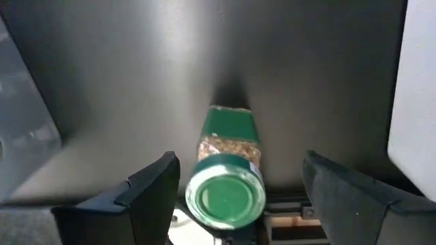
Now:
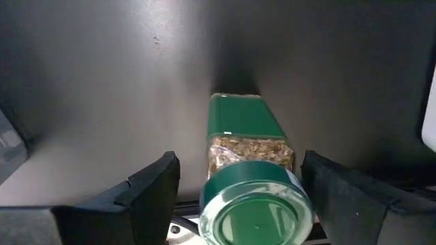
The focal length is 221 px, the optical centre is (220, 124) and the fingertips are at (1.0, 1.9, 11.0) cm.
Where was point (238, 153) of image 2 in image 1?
[219, 149]
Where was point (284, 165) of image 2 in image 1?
[252, 161]
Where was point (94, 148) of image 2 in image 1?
[112, 145]
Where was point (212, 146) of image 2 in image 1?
[201, 143]
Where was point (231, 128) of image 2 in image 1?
[218, 131]
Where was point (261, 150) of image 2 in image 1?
[236, 148]
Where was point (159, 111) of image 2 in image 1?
[166, 117]
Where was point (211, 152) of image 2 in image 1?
[200, 147]
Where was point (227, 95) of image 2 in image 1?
[222, 108]
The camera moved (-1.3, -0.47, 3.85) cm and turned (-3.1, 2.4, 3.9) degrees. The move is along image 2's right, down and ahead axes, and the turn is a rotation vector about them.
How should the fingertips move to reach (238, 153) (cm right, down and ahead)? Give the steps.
Match in image 1: (219, 149)
Lens distortion: small
With the camera's turn undone = (219, 149) rotated by (3.1, -2.4, -3.9) degrees = (211, 137)
Parallax in x = 211 - 238 = -27 px
Pixels from centre = 211 - 220 = -9 px
Depth = (focal length * move right - pixels from centre * move ahead) / parallax = (221 * (-1.3) - (-9) * 3.85) / (-27) = (-287.3 - (-34.65)) / (-27) = -252.65 / (-27) = 9.4 cm
Right of the camera = (x - centre x) * depth / focal length = (238 - 220) * 9.4 / 221 = 0.8 cm
Down from the camera = (y - centre y) * depth / focal length = (153 - 124) * 9.4 / 221 = 1.2 cm
From the fingertips = (right, down, depth) - fingertips = (0.8, 1.2, 9.4) - (1.0, 1.9, 11.0) = (-0.2, -0.7, -1.6) cm
Would the fingertips close on that exact spot? maybe
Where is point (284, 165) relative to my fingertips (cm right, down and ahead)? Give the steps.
Match in image 1: (252, 161)
Lens distortion: small
With the camera's turn undone = (252, 161) rotated by (3.1, -2.4, -3.9) degrees = (244, 147)
Parallax in x = 244 - 284 = -40 px
Pixels from centre = 244 - 220 = 24 px
Depth = (focal length * move right - pixels from centre * move ahead) / parallax = (221 * (-1.3) - 24 * 3.85) / (-40) = (-287.3 - 92.4) / (-40) = -379.7 / (-40) = 9.5 cm
Right of the camera = (x - centre x) * depth / focal length = (284 - 220) * 9.5 / 221 = 2.8 cm
Down from the camera = (y - centre y) * depth / focal length = (165 - 124) * 9.5 / 221 = 1.8 cm
From the fingertips = (right, down, depth) - fingertips = (2.8, 1.8, 9.5) - (1.0, 1.9, 11.0) = (1.8, -0.1, -1.5) cm
Would the fingertips close on that exact spot? yes
